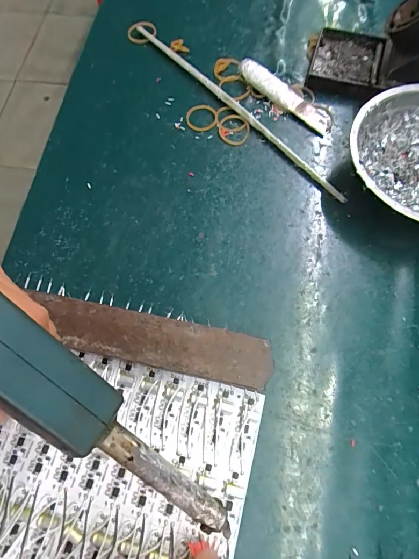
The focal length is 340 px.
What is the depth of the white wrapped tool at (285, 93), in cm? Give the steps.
Edge pixels: (239, 65), (330, 127)
Physical span across the line of sight ≈ 10.1 cm
Span in the image = √((330 − 239)² + (127 − 65)²) = 110 px
Distance from the camera = focal length × physical span ÷ span in the image = 340 × 10.1 ÷ 110 = 31.2 cm
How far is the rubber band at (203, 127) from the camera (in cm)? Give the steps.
Edge pixels: (185, 118), (217, 118)
Physical span across the line of sight ≈ 2.9 cm
Span in the image = 217 − 185 = 32 px
Distance from the camera = focal length × physical span ÷ span in the image = 340 × 2.9 ÷ 32 = 30.8 cm
